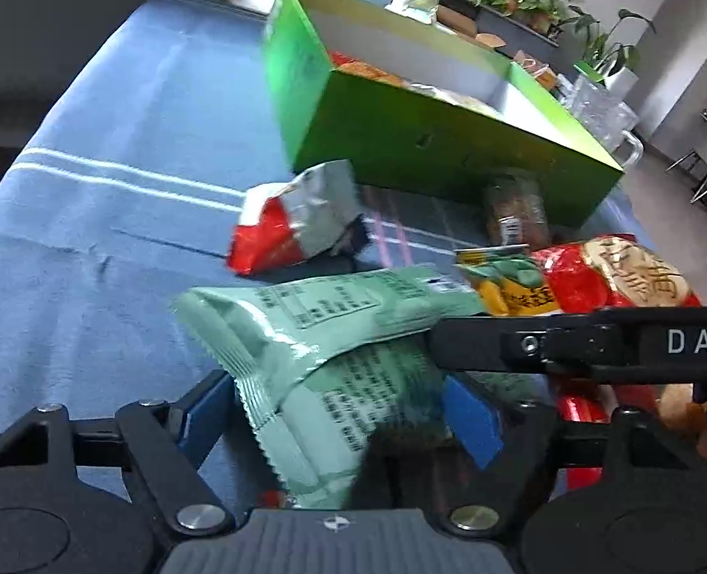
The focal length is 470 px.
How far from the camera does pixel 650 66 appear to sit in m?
3.198

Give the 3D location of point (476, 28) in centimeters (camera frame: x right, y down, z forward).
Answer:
(70.4, -143.6, 227.4)

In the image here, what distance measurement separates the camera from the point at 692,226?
2.810m

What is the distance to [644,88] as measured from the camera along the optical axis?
3413 millimetres

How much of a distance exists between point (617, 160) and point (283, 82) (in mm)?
361

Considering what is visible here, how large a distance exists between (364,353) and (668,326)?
86 mm

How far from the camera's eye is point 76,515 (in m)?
0.055

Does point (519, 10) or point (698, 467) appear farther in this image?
point (519, 10)

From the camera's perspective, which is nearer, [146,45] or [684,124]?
[146,45]

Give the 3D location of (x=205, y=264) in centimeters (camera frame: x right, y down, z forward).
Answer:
(-6.1, -0.9, 18.8)

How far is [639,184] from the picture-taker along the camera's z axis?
2.699 m

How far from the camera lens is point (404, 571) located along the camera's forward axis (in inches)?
1.99

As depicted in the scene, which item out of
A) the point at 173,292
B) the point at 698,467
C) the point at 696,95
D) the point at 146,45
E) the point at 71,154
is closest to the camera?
the point at 698,467

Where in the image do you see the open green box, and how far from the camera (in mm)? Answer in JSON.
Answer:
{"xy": [435, 135], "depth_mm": 258}

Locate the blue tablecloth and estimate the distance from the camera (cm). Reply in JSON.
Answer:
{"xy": [86, 203], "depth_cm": 18.1}

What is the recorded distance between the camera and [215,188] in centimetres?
22.1

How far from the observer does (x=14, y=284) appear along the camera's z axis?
14.2cm

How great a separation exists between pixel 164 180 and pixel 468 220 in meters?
0.189

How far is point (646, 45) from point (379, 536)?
172.98 inches
